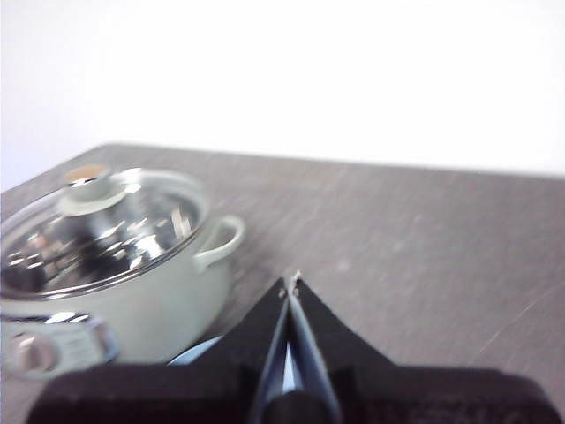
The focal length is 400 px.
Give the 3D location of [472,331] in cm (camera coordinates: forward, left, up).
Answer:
(42.4, -19.4, -12.8)

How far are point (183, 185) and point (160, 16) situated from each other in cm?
52.2

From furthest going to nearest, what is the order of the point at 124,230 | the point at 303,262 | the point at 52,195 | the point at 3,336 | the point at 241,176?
1. the point at 241,176
2. the point at 303,262
3. the point at 124,230
4. the point at 52,195
5. the point at 3,336

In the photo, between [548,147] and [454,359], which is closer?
[454,359]

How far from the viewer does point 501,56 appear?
0.629 m

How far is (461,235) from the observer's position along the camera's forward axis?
1.871ft

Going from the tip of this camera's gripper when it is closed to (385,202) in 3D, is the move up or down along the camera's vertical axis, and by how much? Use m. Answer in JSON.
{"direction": "up", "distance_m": 0.040}

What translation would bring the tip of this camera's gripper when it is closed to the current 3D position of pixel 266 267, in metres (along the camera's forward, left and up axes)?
(0.423, 0.033, -0.053)

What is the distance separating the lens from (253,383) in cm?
7.0

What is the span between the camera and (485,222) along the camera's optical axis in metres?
0.592

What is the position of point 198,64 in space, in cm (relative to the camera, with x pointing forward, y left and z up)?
(85.6, 19.6, 31.3)

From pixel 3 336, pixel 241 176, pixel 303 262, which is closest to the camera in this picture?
pixel 3 336

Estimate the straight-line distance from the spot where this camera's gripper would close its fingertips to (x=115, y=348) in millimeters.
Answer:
291

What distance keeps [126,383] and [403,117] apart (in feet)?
2.471

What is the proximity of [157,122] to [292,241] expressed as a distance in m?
0.565

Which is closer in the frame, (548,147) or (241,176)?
(548,147)

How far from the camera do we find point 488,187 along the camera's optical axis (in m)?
0.676

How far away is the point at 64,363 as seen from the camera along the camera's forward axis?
34.9 cm

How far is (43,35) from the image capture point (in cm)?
95.8

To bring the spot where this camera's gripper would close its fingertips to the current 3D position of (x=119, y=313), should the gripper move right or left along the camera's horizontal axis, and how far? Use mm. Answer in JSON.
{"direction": "left", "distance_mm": 149}

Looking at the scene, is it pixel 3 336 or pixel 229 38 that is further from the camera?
pixel 229 38

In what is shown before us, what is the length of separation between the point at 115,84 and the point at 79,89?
0.394 feet

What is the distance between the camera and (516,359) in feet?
1.278

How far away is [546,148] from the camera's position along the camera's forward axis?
0.673 m

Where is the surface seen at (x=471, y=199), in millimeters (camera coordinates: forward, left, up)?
(650, -296, 19)

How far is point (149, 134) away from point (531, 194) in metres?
0.843

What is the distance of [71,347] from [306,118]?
2.006ft
